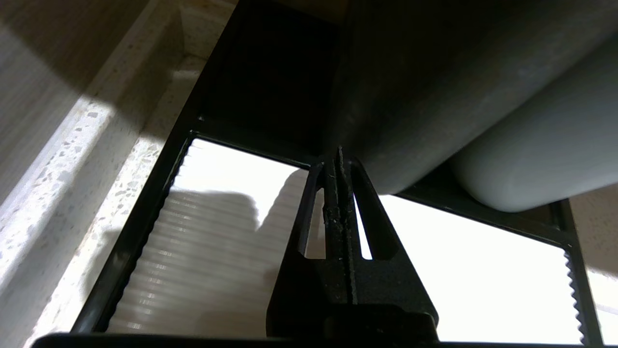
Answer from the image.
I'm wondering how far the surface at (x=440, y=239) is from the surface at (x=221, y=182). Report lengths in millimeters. about 110 millimeters
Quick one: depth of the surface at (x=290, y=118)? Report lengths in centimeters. about 17 centimeters
